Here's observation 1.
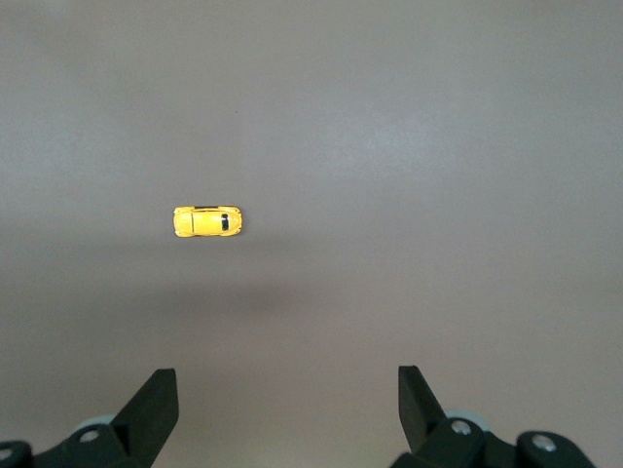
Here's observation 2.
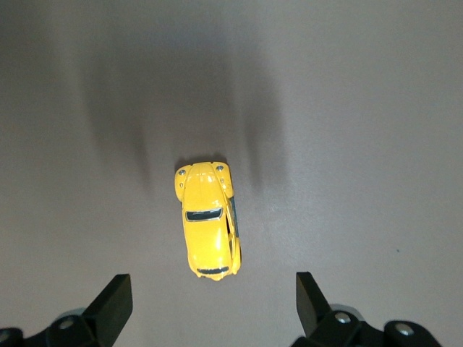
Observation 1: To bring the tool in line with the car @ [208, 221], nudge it left.
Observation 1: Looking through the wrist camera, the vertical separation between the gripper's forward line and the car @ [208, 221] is 0.033 m up.
